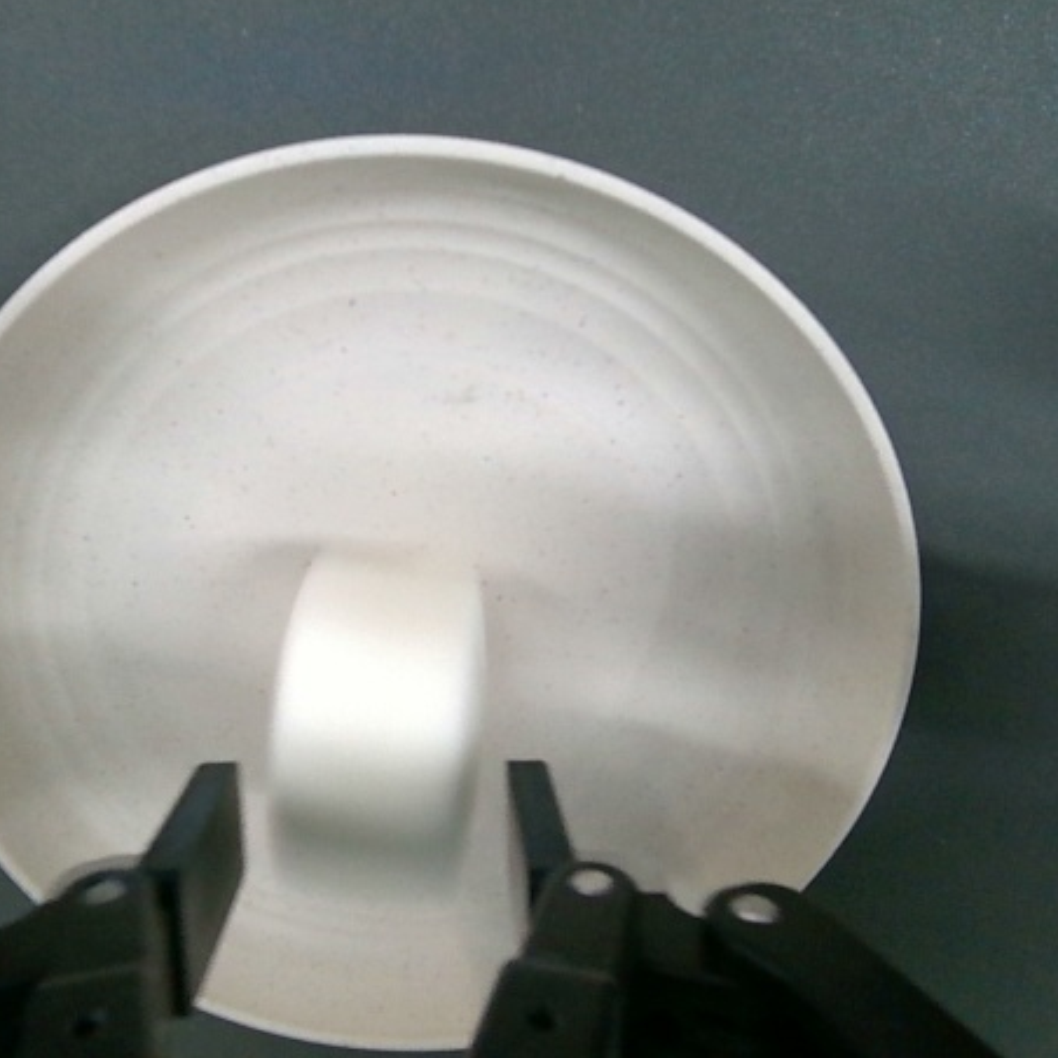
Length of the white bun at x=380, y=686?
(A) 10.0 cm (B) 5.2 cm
(B)
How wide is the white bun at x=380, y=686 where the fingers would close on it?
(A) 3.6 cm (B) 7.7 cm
(A)
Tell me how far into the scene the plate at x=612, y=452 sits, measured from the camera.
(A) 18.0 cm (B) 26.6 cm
(A)
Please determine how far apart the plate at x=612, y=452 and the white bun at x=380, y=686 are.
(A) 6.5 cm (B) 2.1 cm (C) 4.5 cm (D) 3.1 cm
(A)
